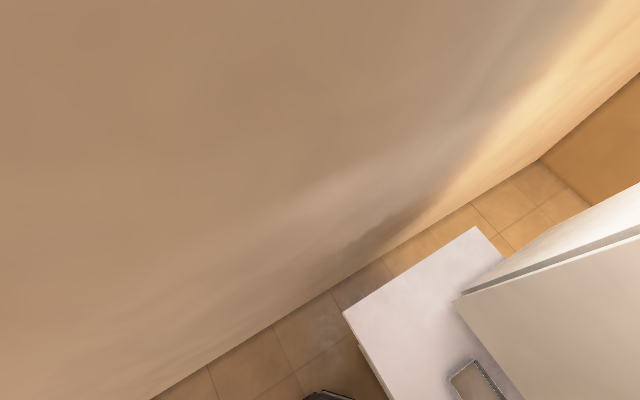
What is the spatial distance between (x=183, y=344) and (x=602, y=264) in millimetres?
1275

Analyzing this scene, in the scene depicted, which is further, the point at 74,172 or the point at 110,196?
the point at 110,196

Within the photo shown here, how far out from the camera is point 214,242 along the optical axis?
1.926 ft

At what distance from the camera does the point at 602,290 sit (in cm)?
53.0

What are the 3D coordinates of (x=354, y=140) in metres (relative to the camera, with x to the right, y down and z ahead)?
(0.068, -0.117, 0.560)

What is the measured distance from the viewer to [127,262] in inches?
18.94

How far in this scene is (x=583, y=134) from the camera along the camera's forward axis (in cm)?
211.6

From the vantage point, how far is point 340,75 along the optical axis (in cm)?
39.8

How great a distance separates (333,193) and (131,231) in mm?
432

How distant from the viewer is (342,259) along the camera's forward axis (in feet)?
4.715

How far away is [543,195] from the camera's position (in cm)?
235.1

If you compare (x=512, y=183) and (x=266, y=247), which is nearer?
(x=266, y=247)

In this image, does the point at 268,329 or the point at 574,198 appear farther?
the point at 574,198

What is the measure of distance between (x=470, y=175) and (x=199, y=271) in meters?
1.367

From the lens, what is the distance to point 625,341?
1.762ft

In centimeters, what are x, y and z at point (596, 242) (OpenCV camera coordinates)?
(55.0, 8.5, 56.5)

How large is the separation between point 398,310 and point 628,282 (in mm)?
711

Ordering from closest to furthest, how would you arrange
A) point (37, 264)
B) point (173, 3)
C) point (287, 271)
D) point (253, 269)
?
point (173, 3), point (37, 264), point (253, 269), point (287, 271)

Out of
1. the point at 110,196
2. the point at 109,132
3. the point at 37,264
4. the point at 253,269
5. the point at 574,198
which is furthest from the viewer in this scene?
the point at 574,198

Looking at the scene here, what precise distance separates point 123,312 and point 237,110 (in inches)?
21.76

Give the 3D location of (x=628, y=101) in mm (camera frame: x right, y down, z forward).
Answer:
(1971, -629, 1815)

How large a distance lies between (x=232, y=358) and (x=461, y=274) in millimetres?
1483

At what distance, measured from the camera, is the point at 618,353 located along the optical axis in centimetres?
56.1
